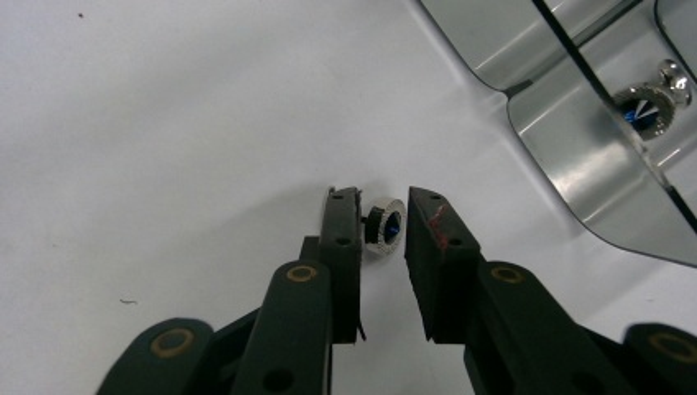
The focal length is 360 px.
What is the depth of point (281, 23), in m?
0.118
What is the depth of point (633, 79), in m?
0.121
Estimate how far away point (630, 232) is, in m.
0.123
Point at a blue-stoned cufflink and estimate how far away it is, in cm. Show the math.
Position in the image: (646, 102)
Edge pixels: (646, 83), (672, 121)
Apparent size = sqrt((672 - 646)^2 + (121 - 83)^2) = 46 px
Physical size ≈ 1.4 cm
Depth = focal length * physical size / apparent size = 360 * 1.4 / 46 = 11.0 cm
